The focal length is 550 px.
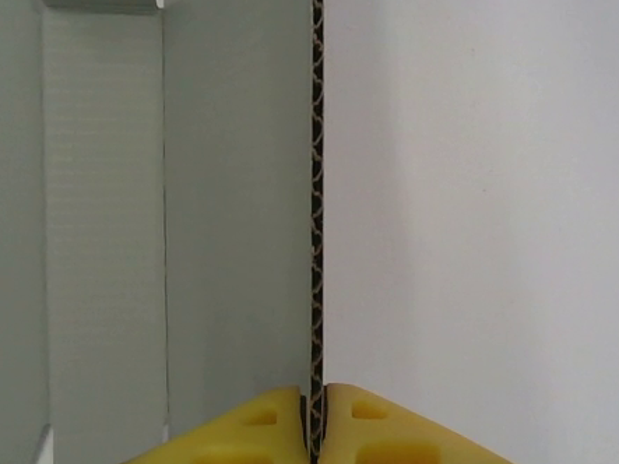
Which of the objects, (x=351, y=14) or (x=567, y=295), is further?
(x=567, y=295)

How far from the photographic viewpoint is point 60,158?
0.615 ft

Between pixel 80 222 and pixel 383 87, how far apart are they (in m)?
0.147

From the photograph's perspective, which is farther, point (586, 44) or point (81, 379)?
point (586, 44)

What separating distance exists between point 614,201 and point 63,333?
307 mm

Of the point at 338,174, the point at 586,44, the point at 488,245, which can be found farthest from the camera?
the point at 586,44

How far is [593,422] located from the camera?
12.24 inches

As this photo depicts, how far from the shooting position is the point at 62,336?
0.185 m

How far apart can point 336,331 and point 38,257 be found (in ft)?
0.403

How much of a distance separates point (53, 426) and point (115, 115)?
4.28 inches

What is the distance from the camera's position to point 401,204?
257 mm

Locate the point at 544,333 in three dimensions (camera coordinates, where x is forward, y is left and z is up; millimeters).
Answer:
(296, -127, -55)

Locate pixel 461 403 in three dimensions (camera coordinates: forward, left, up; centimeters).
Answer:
(27.0, -7.4, -8.4)

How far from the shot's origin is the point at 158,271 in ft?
0.652

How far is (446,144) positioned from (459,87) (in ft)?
0.104

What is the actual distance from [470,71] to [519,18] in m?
0.051

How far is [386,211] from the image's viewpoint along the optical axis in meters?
0.254

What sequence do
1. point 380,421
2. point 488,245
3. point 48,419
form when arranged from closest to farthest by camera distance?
point 380,421
point 48,419
point 488,245

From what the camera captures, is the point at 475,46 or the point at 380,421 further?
the point at 475,46

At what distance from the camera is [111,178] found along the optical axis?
19.4 centimetres

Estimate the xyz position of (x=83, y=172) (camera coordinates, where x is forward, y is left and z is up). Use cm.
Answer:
(19.0, 8.0, 2.1)

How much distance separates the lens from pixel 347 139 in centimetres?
24.6

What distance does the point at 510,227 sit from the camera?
288 millimetres
